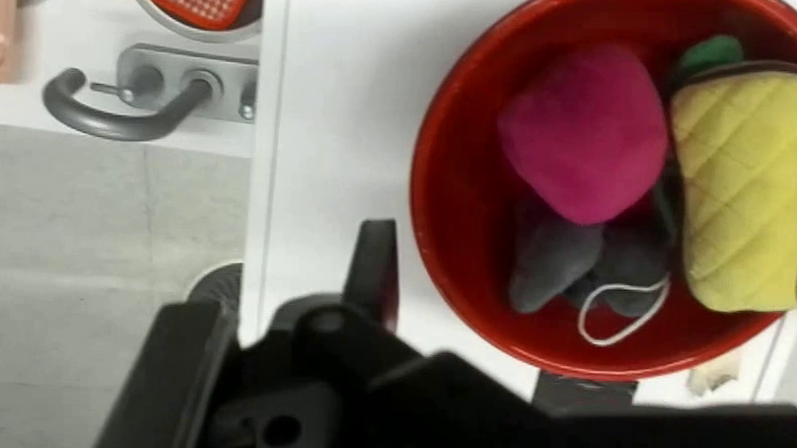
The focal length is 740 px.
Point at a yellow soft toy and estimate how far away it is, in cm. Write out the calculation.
Location: (748, 192)
Edge pixels: (744, 71), (756, 312)
Apparent size = sqrt((756 - 744)**2 + (312 - 71)**2) = 241 px
Actual size ~ 7.9 cm
Distance = focal length * actual size / apparent size = 740 * 7.9 / 241 = 24.3 cm
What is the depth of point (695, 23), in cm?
26.6
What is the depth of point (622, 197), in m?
0.258
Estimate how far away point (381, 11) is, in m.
0.294
